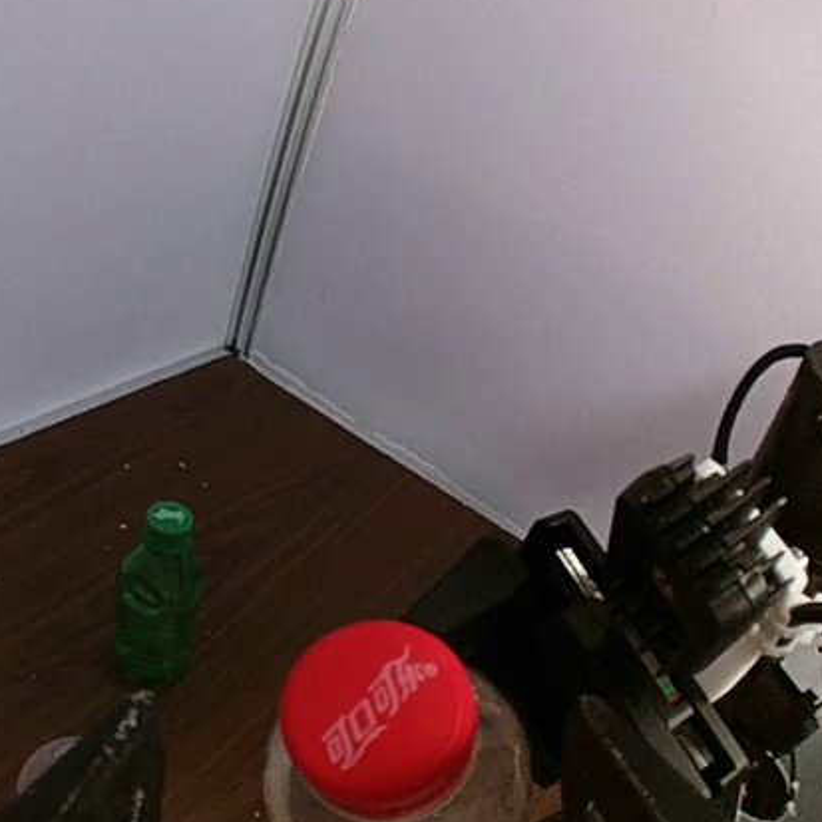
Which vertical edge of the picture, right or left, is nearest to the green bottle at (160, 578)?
left
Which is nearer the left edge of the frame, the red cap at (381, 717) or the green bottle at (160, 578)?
the green bottle
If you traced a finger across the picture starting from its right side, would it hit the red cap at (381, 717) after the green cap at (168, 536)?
no
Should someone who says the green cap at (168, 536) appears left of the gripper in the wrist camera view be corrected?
no
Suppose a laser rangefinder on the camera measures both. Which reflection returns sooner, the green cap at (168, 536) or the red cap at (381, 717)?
the red cap
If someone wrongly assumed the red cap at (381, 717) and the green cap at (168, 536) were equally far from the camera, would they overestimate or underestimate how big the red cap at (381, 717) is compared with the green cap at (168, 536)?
overestimate
